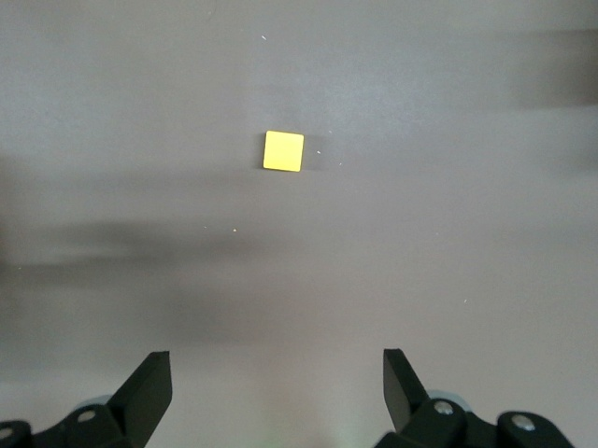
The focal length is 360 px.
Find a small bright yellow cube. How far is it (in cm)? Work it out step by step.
Location: (283, 151)
Endpoints: (264, 149), (302, 153)
Size in pixels = sqrt((302 - 264)**2 + (153 - 149)**2) = 38 px
Physical size ~ 5.1 cm
Distance from the camera = focal length * physical size / size in pixels = 360 * 5.1 / 38 = 48.3 cm
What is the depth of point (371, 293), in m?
0.582
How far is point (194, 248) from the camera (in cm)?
55.7
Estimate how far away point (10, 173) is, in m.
0.522
